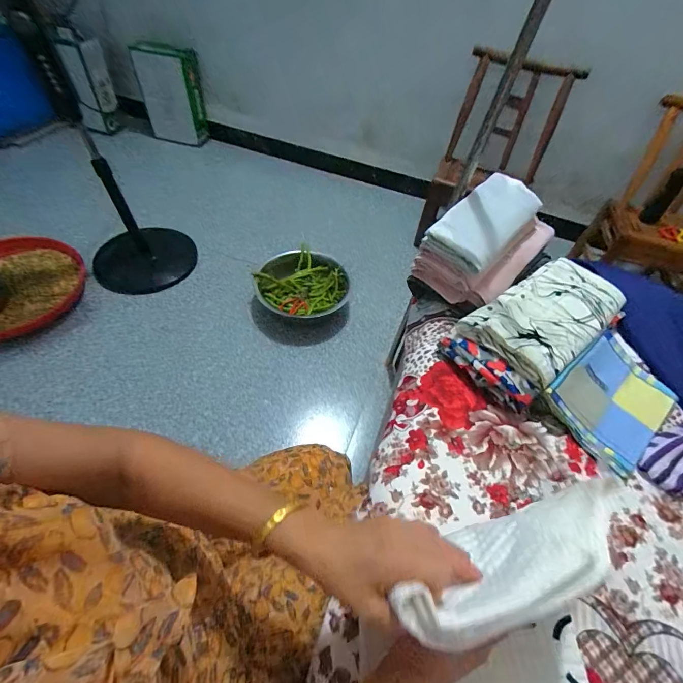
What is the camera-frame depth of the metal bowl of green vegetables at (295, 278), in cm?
121.5
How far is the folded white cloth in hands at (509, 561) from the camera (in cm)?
32.5
